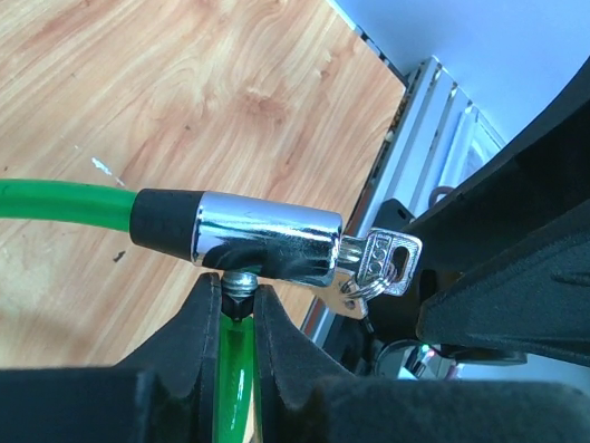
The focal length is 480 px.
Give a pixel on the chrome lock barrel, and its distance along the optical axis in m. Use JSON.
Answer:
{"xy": [268, 239], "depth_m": 0.127}

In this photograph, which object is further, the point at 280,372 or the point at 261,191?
the point at 261,191

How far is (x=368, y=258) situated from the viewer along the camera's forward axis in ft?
0.460

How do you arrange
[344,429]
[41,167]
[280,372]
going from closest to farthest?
[344,429] → [280,372] → [41,167]

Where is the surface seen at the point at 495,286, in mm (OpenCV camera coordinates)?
(50, 16, 126)

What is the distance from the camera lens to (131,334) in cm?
27.3

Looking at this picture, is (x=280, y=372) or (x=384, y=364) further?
(x=384, y=364)

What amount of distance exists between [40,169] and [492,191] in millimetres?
234

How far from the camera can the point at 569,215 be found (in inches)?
4.88

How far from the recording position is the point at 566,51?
0.518m

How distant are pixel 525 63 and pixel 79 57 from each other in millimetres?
457

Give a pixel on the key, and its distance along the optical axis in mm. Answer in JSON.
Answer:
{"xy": [385, 263], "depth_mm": 142}

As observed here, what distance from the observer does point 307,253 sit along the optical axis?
0.129 metres

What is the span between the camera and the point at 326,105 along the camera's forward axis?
43.2cm

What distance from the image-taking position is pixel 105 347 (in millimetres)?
262

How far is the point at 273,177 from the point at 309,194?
0.035m

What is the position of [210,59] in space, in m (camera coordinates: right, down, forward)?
(-0.065, -0.123, 0.363)

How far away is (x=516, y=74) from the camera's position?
1.820 feet

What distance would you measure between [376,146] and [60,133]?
0.283 m
